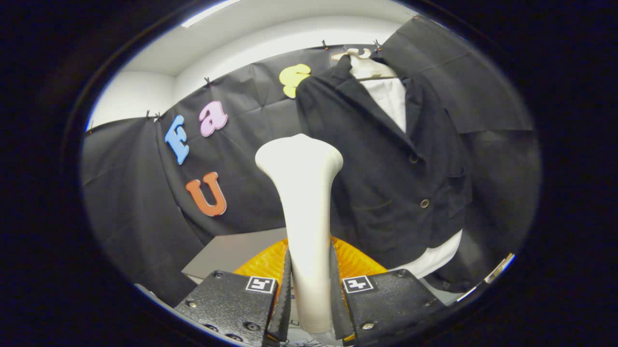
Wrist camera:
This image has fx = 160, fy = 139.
<question>Determine whether pixel (206, 86) or pixel (372, 215) is closer to the camera.</question>
<answer>pixel (372, 215)</answer>
<question>Give me the range from the camera to the black jacket at (386, 159).</question>
<answer>305 millimeters</answer>
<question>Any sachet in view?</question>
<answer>no</answer>
<question>Locate the white shirt with one point.</question>
<answer>(391, 99)</answer>
<question>Can you tell how far pixel (184, 159) is from the camera?</question>
<answer>733 millimeters</answer>
